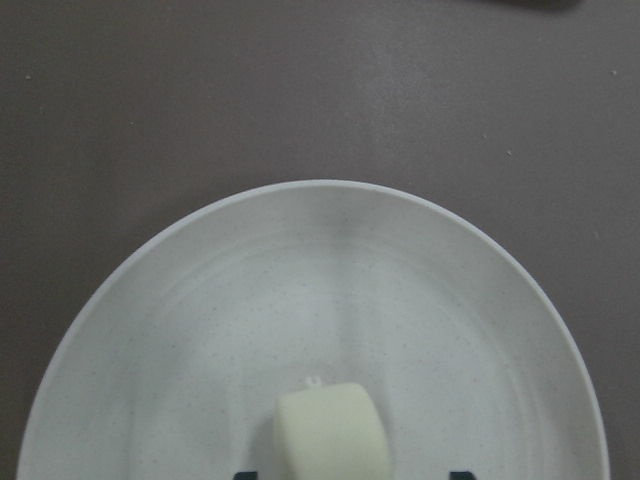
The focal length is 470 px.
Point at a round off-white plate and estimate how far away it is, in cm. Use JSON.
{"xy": [287, 284], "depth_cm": 19.0}
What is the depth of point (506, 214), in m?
0.223
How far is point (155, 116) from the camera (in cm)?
20.8
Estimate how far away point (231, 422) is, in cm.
17.5
